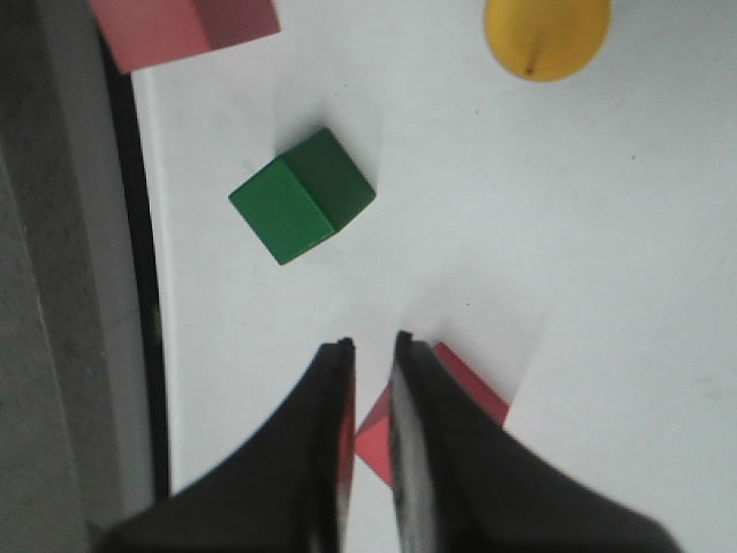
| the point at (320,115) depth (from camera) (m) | 0.309 |
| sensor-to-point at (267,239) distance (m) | 0.302 |
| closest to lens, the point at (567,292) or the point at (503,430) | point at (503,430) |
